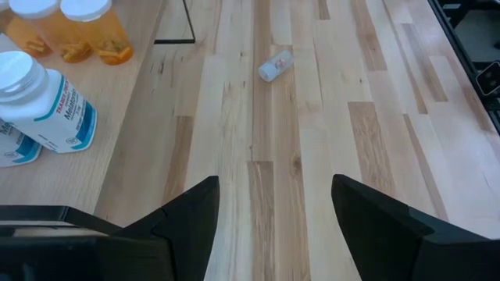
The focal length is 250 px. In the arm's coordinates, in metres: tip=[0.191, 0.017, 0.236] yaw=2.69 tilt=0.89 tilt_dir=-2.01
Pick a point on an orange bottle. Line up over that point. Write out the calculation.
Orange bottle: pixel (92, 14)
Spot straight below the gripper: (264, 259)
Offset right in the picture ≈ -0.164 m
Offset up in the picture ≈ 0.188 m
Picture right, in the arm's axes = (cos(yaw), sin(yaw)) = (cos(2.69), sin(2.69)) = (-0.900, 0.436)
Picture up, in the arm's axes = (-sin(yaw), cos(yaw)) = (-0.436, -0.900)
Move = offset right × picture right + offset up × picture up = -0.164 × (-0.900, 0.436) + 0.188 × (-0.436, -0.900) = (0.066, -0.241) m
Goal = tip + move = (0.191, 0.017) + (0.066, -0.241) = (0.257, -0.224) m
Length of the move = √(0.066² + (-0.241)²) = 0.250 m
Lined up before moving (within 0.02 m)? 0.250 ≥ 0.02, so no
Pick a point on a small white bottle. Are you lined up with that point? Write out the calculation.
Small white bottle: pixel (276, 65)
Spot straight below the gripper: (264, 259)
Offset right in the picture ≈ 0.031 m
Offset up in the picture ≈ 0.326 m
Picture right, in the arm's axes = (cos(yaw), sin(yaw)) = (cos(2.69), sin(2.69)) = (-0.900, 0.436)
Picture up, in the arm's axes = (-sin(yaw), cos(yaw)) = (-0.436, -0.900)
Move = offset right × picture right + offset up × picture up = 0.031 × (-0.900, 0.436) + 0.326 × (-0.436, -0.900) = (-0.170, -0.280) m
Goal = tip + move = (0.191, 0.017) + (-0.170, -0.280) = (0.021, -0.263) m
Length of the move = √((-0.170)² + (-0.280)²) = 0.328 m
Lined up (within 0.02 m)? 0.328 ≥ 0.02, so no
